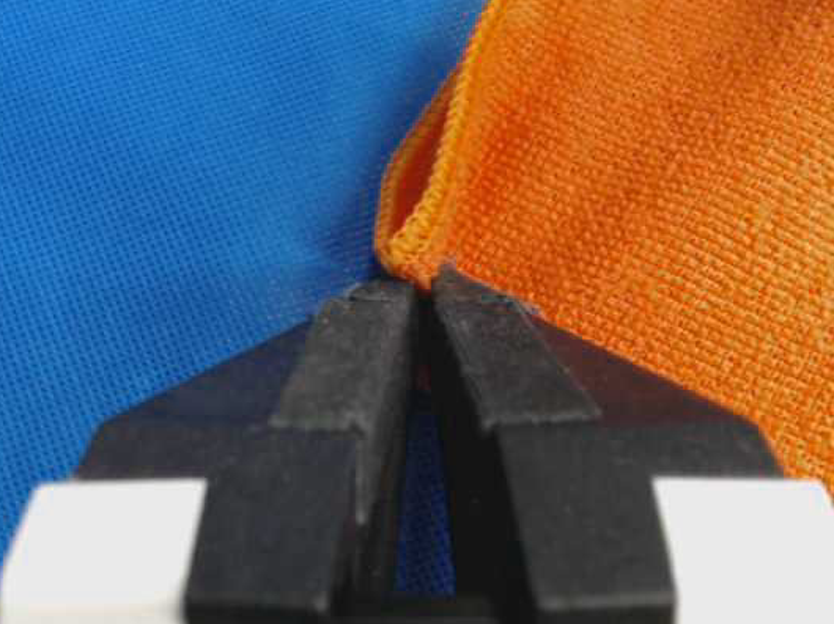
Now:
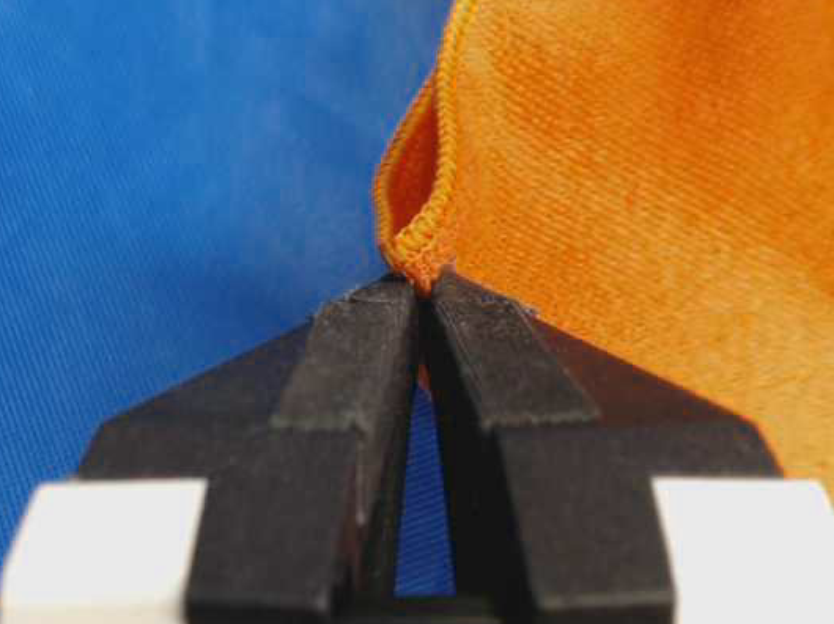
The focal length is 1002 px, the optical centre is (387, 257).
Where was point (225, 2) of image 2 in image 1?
out of view
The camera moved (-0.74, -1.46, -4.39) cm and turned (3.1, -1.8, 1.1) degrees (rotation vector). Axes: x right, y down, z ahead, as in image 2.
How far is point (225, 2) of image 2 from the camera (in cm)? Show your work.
In image 1: out of view, so can't triangulate
Depth by eye ≈ 23.9 cm
